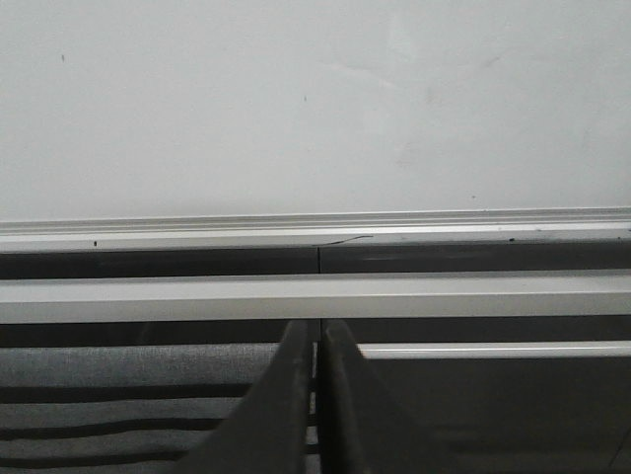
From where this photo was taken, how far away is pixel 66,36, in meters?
0.216
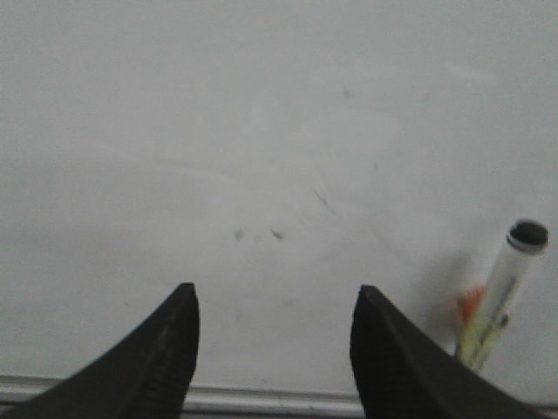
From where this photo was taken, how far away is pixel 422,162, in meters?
0.182
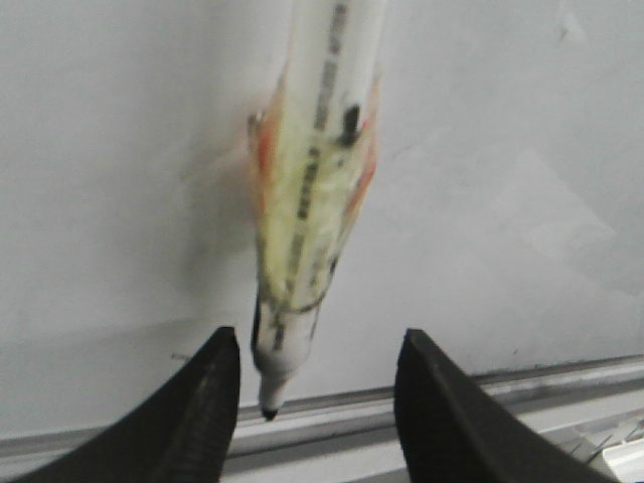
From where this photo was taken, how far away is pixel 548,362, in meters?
0.241
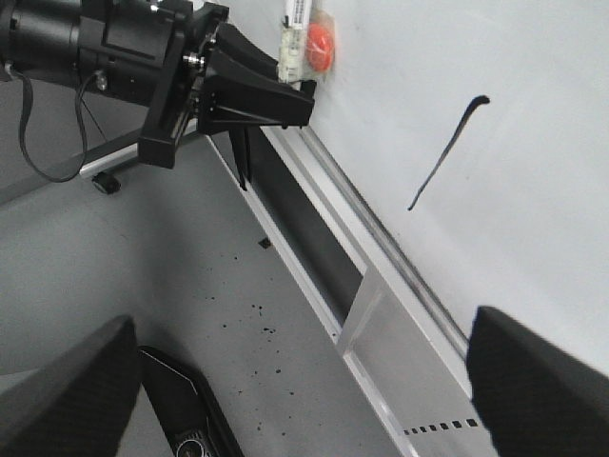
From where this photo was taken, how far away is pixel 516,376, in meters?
0.084
